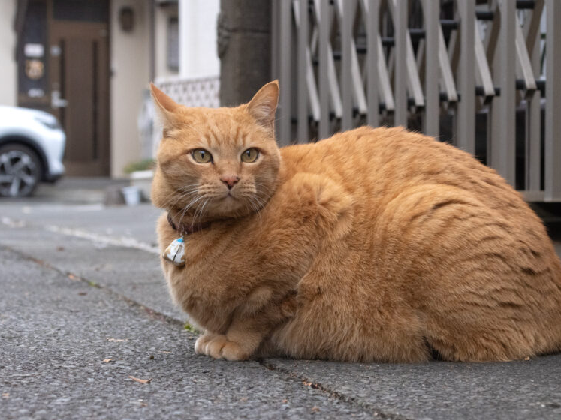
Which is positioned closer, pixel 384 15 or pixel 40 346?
pixel 40 346

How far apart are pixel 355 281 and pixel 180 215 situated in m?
0.59

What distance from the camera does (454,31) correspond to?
14.9 ft

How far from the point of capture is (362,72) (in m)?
5.10

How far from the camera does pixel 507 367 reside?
225 centimetres

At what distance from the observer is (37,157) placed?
39.9 ft

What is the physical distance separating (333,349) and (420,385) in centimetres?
43

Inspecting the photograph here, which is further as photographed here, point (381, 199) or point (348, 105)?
point (348, 105)

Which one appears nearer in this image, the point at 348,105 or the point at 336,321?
the point at 336,321

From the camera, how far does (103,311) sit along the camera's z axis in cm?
327

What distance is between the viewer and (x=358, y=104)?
4.53 m

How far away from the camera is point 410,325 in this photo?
7.65ft

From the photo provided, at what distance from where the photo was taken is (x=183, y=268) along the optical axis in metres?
2.45

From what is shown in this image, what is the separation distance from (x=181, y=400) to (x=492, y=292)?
96 centimetres

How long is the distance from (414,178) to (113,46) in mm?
13427

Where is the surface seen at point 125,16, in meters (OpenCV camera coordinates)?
(-2.92, -3.66, 15.03)

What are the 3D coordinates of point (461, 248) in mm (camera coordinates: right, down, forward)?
(525, 112, 2303)

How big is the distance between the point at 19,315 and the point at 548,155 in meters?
2.51

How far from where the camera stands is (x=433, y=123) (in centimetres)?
414

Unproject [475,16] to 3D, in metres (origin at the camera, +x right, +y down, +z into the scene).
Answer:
(1.00, -0.99, 4.07)

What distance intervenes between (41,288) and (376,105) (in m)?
2.02
